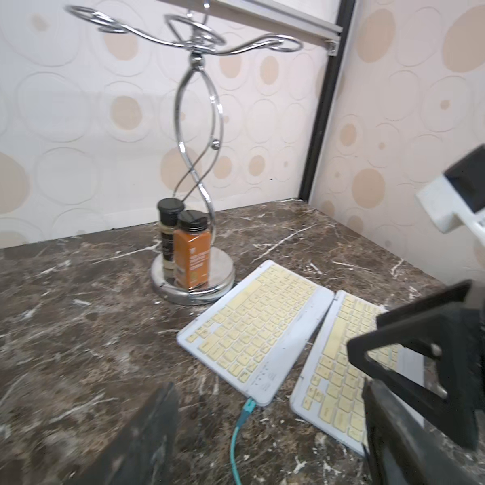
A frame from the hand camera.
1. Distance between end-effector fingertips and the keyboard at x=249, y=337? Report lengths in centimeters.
About 30.2 centimeters.
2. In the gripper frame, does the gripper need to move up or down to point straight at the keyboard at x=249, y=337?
Down.
